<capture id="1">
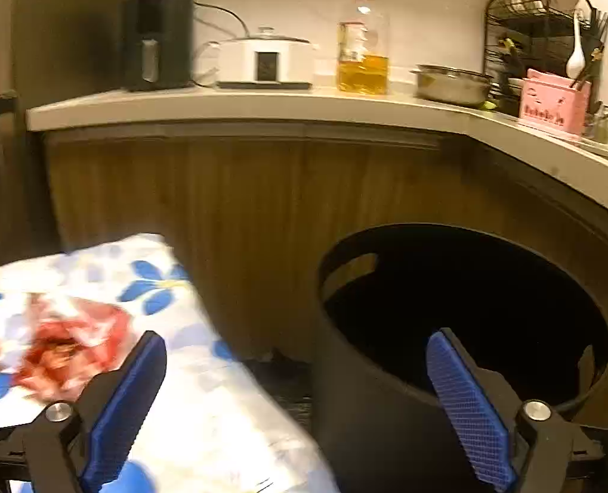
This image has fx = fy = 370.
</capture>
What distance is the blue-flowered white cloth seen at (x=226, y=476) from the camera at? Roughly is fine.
Around 18 centimetres

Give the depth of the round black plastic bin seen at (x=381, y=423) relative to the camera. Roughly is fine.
Around 17 centimetres

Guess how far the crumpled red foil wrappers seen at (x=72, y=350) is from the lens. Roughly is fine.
Around 20 centimetres

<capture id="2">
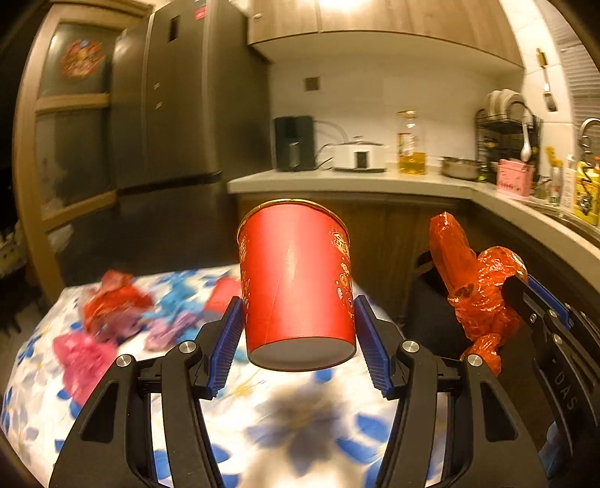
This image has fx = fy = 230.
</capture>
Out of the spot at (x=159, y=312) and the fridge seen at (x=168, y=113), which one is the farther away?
The fridge seen at (x=168, y=113)

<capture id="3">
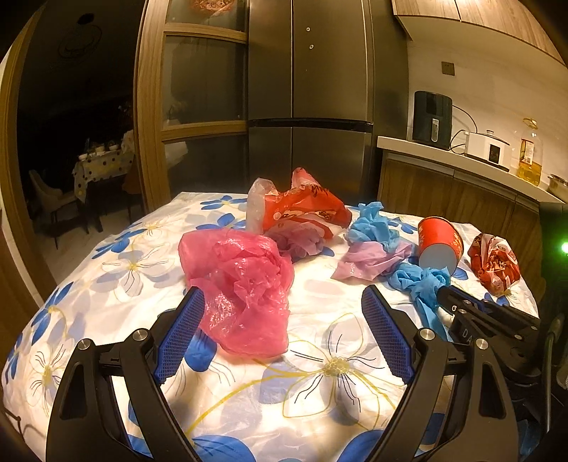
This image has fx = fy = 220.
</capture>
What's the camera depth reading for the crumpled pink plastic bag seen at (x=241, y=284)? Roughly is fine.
Around 15 centimetres

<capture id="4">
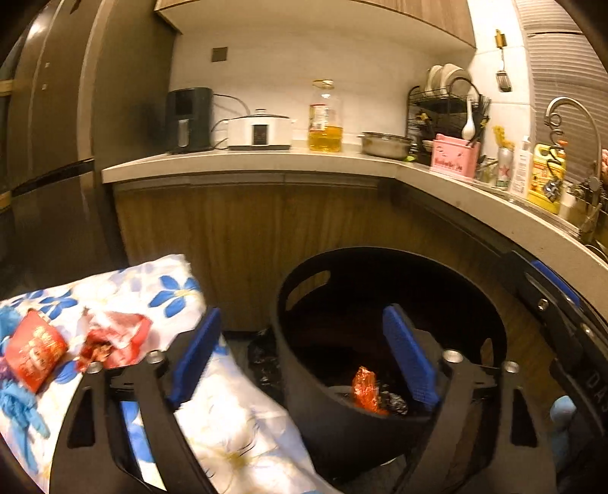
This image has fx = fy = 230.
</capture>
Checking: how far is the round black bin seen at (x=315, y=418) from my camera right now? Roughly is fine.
Around 14 centimetres

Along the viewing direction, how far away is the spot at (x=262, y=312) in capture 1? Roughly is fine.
Around 92 centimetres

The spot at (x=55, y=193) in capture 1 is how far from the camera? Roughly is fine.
Around 74 centimetres

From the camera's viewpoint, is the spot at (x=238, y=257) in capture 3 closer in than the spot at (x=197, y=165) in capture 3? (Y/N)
Y

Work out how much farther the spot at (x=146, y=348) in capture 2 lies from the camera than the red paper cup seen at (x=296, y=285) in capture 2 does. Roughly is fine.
Around 17 centimetres

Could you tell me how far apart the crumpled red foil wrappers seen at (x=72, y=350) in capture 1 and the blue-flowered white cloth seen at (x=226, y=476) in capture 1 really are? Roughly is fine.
Around 13 centimetres

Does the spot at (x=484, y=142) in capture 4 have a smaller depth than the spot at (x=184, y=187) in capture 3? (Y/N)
Y

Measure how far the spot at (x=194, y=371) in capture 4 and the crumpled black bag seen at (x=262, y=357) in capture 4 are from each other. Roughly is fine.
Around 76 centimetres

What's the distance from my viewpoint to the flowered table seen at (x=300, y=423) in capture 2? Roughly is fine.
Around 19 centimetres

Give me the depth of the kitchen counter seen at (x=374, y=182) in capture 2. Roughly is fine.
Around 79 centimetres

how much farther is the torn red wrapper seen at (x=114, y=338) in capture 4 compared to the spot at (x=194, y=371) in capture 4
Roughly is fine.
Around 7 centimetres

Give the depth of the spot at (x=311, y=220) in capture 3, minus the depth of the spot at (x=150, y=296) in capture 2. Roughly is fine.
-5 centimetres

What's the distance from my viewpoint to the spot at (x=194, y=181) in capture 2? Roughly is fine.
Around 83 centimetres

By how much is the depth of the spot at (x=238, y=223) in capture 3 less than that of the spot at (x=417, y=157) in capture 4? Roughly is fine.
72 centimetres

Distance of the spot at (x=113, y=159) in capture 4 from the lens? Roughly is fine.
Around 60 centimetres

